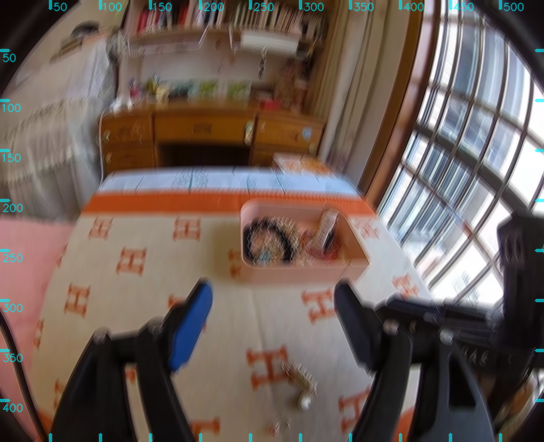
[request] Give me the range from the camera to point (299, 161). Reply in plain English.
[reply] Estimated at 86.1 cm.
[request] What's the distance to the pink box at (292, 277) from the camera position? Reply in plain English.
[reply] It's 26.4 cm away.
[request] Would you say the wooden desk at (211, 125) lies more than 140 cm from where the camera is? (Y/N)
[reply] N.
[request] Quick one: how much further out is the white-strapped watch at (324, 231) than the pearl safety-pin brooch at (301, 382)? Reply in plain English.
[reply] It's 10.8 cm farther away.
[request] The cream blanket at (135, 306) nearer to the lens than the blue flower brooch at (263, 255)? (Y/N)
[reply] Y.
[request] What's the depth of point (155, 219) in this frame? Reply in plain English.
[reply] Depth: 32.7 cm.
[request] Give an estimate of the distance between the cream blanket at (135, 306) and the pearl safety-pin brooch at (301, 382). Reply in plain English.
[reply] That's roughly 21.5 cm.
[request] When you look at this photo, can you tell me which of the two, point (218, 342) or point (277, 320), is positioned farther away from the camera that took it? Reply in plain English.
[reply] Point (277, 320) is the farther one.
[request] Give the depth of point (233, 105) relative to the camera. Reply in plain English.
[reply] The camera is 89.8 cm from point (233, 105).
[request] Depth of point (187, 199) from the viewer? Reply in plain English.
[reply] Around 38.1 cm.
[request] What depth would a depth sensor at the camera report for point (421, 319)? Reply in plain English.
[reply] 11.2 cm from the camera.
